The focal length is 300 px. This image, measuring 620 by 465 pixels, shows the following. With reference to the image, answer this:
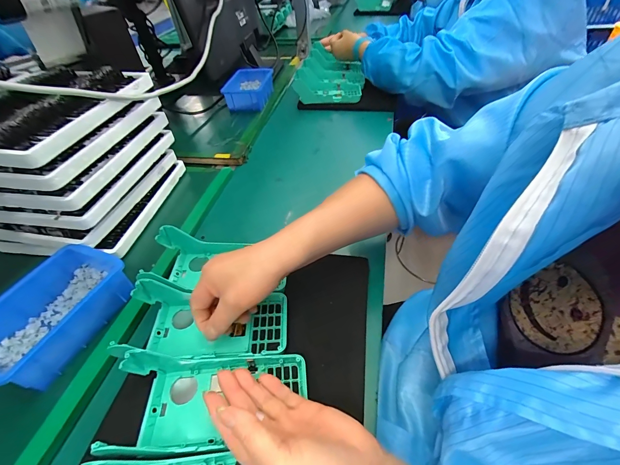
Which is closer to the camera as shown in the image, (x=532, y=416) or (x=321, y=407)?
(x=532, y=416)

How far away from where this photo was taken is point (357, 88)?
76.8 cm

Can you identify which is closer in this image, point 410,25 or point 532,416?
point 532,416

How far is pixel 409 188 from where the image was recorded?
32.5 centimetres

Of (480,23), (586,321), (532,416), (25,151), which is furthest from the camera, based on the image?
(480,23)

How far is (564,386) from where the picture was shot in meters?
0.140

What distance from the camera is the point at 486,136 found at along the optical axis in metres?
0.266

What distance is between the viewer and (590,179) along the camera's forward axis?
15.1cm

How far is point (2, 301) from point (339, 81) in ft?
2.617

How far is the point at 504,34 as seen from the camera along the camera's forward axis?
613mm

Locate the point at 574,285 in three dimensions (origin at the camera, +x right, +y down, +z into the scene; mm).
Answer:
(186, 37, 211)

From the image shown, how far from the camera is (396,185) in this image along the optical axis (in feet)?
1.064

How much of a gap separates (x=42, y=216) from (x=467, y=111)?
80.4 cm

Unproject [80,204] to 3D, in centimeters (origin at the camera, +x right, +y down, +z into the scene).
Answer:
(-26.9, -3.3, 35.2)

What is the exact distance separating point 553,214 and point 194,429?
327mm

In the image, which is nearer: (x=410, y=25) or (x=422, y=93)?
(x=422, y=93)

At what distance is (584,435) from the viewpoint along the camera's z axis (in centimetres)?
12.8

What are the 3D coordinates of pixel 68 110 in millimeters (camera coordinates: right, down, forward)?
(-301, -153, 373)

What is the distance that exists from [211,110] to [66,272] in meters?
0.504

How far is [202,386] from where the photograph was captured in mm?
304

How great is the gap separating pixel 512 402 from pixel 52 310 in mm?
466

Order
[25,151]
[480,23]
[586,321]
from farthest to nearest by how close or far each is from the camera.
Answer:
1. [480,23]
2. [25,151]
3. [586,321]

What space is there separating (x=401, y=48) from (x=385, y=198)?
52.6 cm
